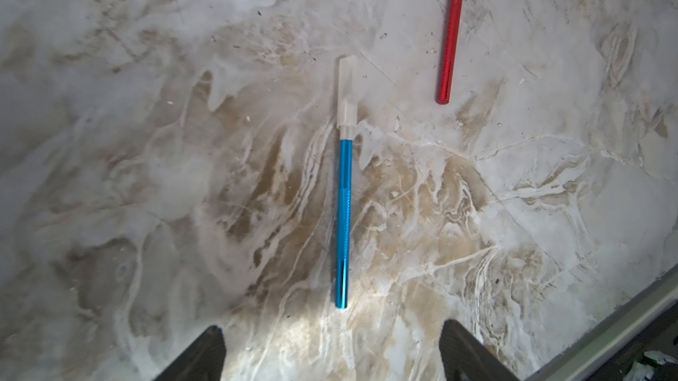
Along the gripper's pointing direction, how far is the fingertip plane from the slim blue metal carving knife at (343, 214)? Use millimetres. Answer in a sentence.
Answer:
The axial distance from the jaws to the slim blue metal carving knife at (343, 214) is 67 mm.
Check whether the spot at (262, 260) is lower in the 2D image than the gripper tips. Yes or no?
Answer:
No.
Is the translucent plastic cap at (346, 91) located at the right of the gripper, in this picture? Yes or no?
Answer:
Yes.
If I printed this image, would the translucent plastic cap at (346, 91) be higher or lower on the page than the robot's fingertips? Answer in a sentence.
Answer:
The translucent plastic cap at (346, 91) is higher in the image.
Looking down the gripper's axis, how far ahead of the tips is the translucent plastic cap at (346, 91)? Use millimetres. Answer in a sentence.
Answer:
Projected onto the approach axis, the distance from the fingertips to the translucent plastic cap at (346, 91) comes to 106 mm.
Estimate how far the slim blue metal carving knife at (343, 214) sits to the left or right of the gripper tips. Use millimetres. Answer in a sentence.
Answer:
The side offset from the fingertips to the slim blue metal carving knife at (343, 214) works out to 9 mm to the right.
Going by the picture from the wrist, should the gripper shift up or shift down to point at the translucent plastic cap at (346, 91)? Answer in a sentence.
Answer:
To be aimed dead at the translucent plastic cap at (346, 91), I should move in my camera view up.
